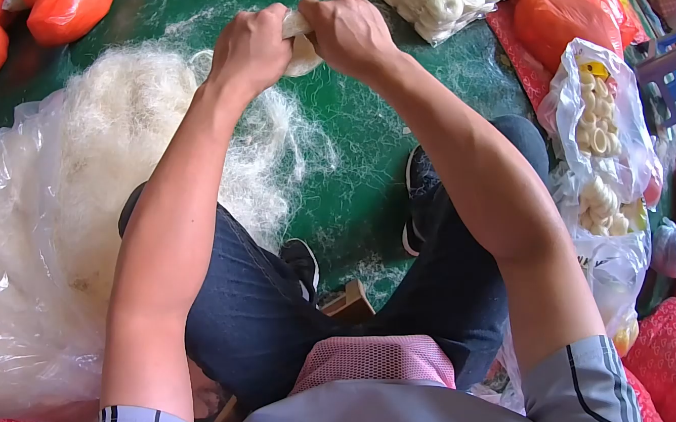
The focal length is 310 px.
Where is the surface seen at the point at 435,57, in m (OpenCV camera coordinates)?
(0.315, -0.464, 0.844)

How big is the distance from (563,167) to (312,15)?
3.126ft

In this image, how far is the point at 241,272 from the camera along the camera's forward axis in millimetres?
353

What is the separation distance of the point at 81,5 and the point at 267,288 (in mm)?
1227

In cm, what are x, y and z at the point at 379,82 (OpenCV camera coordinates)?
(4.4, -12.7, 29.1)

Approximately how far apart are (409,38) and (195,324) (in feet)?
3.087

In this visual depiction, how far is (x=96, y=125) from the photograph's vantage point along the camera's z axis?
1.745 ft

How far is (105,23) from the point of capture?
82.5 centimetres

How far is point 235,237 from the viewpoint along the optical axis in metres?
0.364

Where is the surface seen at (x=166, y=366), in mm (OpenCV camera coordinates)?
(-140, 135, 210)

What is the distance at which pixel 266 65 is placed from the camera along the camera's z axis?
282 millimetres

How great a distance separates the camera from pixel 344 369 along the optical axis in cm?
33.2

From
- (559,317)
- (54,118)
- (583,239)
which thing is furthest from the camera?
(583,239)

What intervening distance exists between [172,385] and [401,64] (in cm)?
36.2

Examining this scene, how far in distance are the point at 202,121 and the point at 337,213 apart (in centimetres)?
58.7

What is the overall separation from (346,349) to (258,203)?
457 mm

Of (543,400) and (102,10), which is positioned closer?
(543,400)

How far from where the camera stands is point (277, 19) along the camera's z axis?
0.274 metres

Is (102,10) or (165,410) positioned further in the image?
(102,10)

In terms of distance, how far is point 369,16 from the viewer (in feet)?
0.950

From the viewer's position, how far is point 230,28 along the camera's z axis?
0.893ft

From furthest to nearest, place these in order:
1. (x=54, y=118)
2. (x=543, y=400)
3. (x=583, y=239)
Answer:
(x=583, y=239) → (x=54, y=118) → (x=543, y=400)
